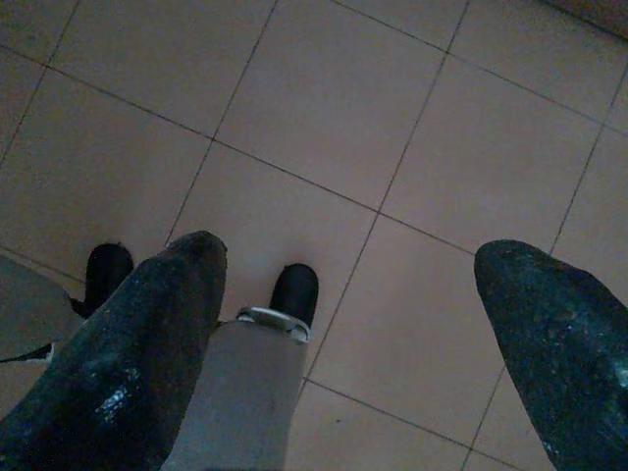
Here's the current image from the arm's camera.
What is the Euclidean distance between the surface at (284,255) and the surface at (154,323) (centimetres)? That's roughly 58.9 cm.
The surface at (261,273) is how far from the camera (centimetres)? It's about 64.9 cm away.
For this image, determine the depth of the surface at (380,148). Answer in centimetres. I'd say 65.8 cm.
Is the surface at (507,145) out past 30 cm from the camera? Yes.
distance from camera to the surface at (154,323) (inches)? It's 2.5 in away.
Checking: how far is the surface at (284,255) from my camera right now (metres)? Maybe 0.651 m.
